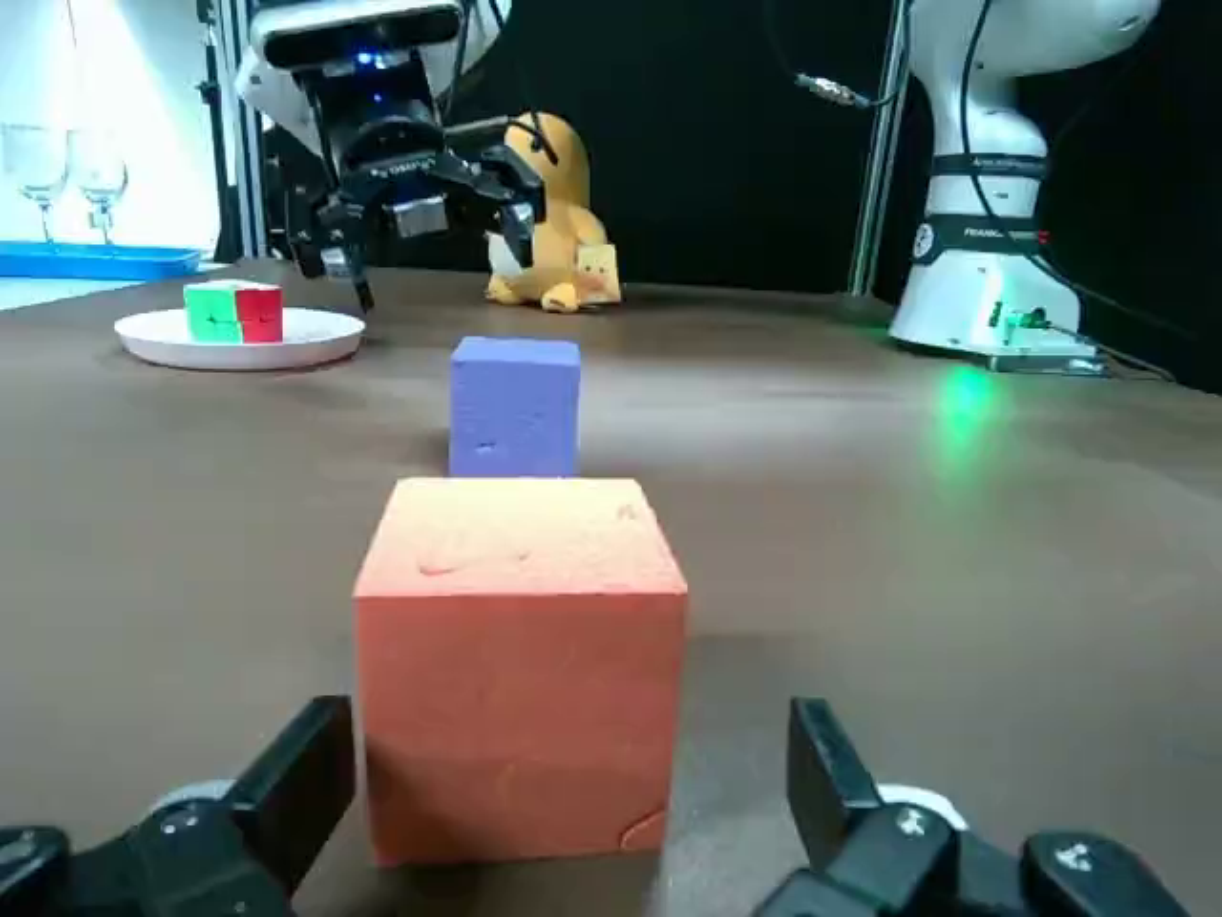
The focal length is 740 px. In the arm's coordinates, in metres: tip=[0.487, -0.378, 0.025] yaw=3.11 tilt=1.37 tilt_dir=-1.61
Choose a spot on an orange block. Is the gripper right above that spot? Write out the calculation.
Orange block: at (524, 602)
Where the gripper would land: (575, 709)
Error right in the image ≈ -0.009 m
Error up in the image ≈ -0.012 m, after correcting for the viewing angle (in raw pixels, the point is above the landing spot)
Image right, in the arm's axes = (cos(yaw), sin(yaw)) = (cos(3.11), sin(3.11)) = (-1.000, 0.032)
Image up, in the arm's axes = (-sin(yaw), cos(yaw)) = (-0.032, -1.000)
Move = error right × image right + error up × image up = -0.009 × (-1.000, 0.032) + (-0.012) × (-0.032, -1.000) = (0.009, 0.012) m
New position = tip + move = (0.487, -0.378) + (0.009, 0.012) = (0.496, -0.366) m
Distance to move = √(0.009² + 0.012²) = 0.015 m
Lined up (within 0.02 m)? 0.015 < 0.02, so yes
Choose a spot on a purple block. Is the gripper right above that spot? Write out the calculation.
Purple block: at (516, 386)
Where the gripper would land: (575, 709)
Error right in the image ≈ -0.040 m
Error up in the image ≈ 0.204 m
Image right, in the arm's axes = (cos(yaw), sin(yaw)) = (cos(3.11), sin(3.11)) = (-1.000, 0.032)
Image up, in the arm's axes = (-sin(yaw), cos(yaw)) = (-0.032, -1.000)
Move = error right × image right + error up × image up = -0.040 × (-1.000, 0.032) + 0.204 × (-0.032, -1.000) = (0.033, -0.205) m
New position = tip + move = (0.487, -0.378) + (0.033, -0.205) = (0.520, -0.583) m
Distance to move = √(0.033² + (-0.205)²) = 0.208 m
Lined up (within 0.02 m)? 0.208 ≥ 0.02, so no
